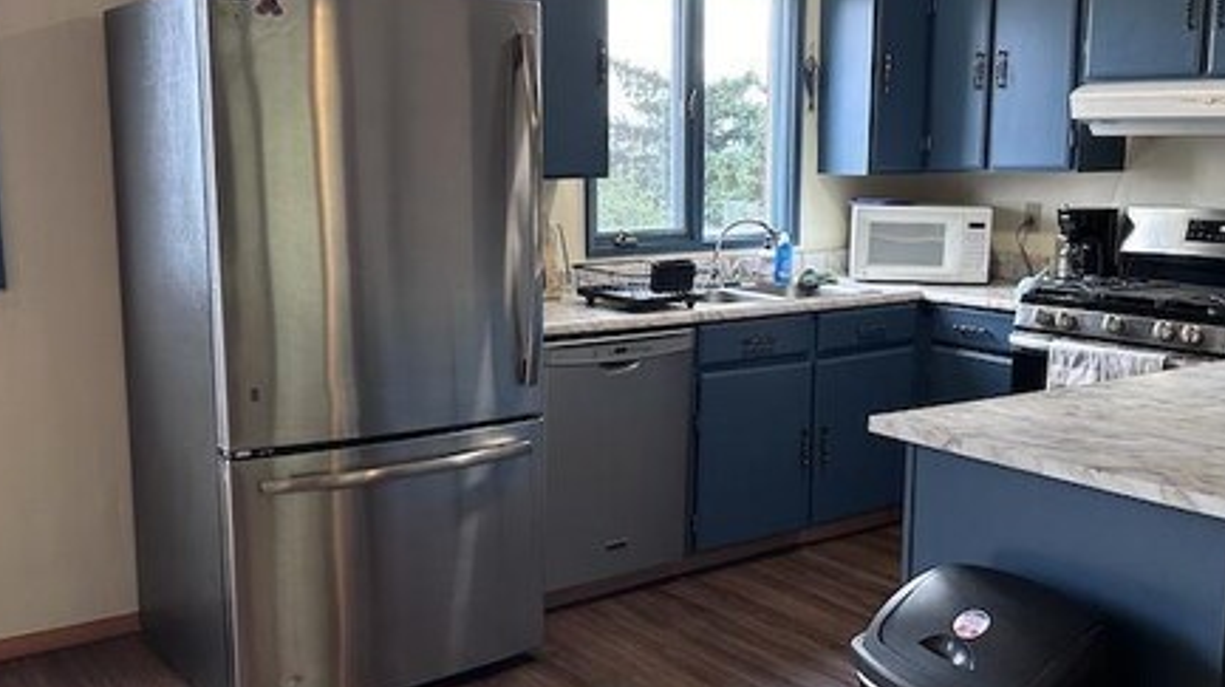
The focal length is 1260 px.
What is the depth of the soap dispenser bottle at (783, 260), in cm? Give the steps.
Endpoints: (785, 232), (781, 287)
Real span ≈ 20.9 cm
Span in the image = √((785 − 781)² + (287 − 232)²) = 55 px
Depth = focal length × real span / span in the image = 1260 × 20.9 / 55 = 478.8 cm
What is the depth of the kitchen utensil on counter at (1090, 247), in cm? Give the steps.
Endpoints: (1090, 205), (1090, 277)
Real span ≈ 25.7 cm
Span in the image = 277 − 205 = 72 px
Depth = focal length × real span / span in the image = 1260 × 25.7 / 72 = 449.8 cm
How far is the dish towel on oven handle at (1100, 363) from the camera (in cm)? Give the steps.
Endpoints: (1046, 363), (1170, 363)
Real span ≈ 38.7 cm
Span in the image = 1170 − 1046 = 124 px
Depth = focal length × real span / span in the image = 1260 × 38.7 / 124 = 393.2 cm
